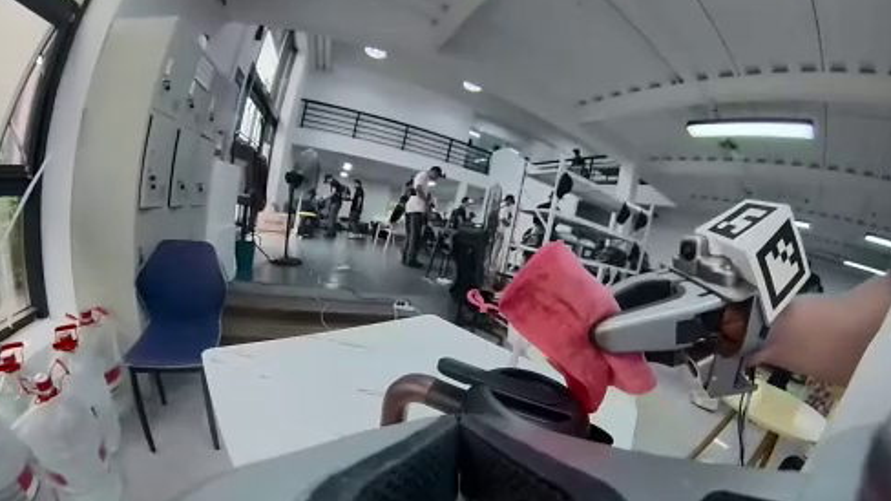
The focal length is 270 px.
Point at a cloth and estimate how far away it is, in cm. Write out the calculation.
Position in the image: (574, 322)
Endpoints: (544, 357), (610, 291)
Size in pixels = sqrt((610 - 544)**2 + (357 - 291)**2) = 93 px
True size ~ 7.4 cm
Depth = focal length * true size / size in pixels = 270 * 7.4 / 93 = 21.5 cm
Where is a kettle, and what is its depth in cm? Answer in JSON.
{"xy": [495, 392], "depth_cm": 18.4}
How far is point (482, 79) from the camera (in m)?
2.523
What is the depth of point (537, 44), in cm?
204.0
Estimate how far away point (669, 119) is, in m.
2.427
